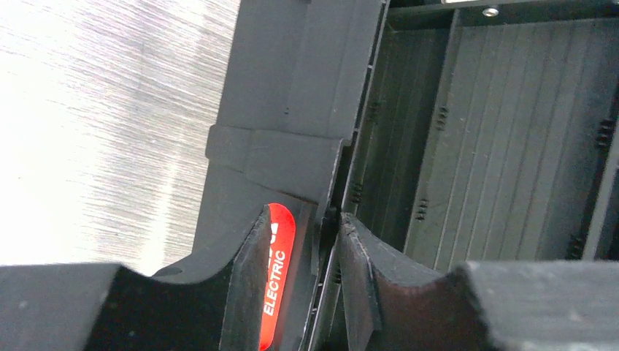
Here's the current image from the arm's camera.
[INFO] the surface at column 197, row 257 camera distance: 3.4 inches.
[INFO] the surface at column 387, row 267 camera range: 3.1 inches.
[INFO] the surface at column 125, row 328 vs the surface at column 371, row 40 nearer camera: The surface at column 125, row 328.
